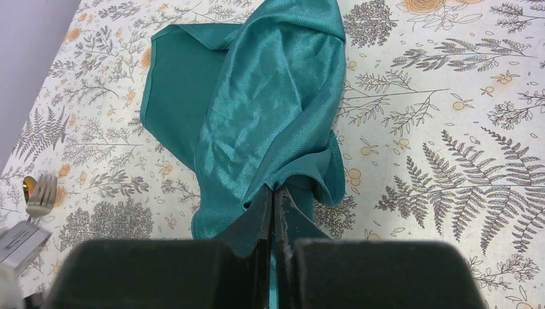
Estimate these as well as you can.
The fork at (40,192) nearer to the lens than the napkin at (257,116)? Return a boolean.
false

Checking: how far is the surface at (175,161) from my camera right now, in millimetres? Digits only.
335

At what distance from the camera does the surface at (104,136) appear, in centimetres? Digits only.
39.3

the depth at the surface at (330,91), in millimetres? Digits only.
258

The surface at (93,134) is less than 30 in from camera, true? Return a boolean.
true

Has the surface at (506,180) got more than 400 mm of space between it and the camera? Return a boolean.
false

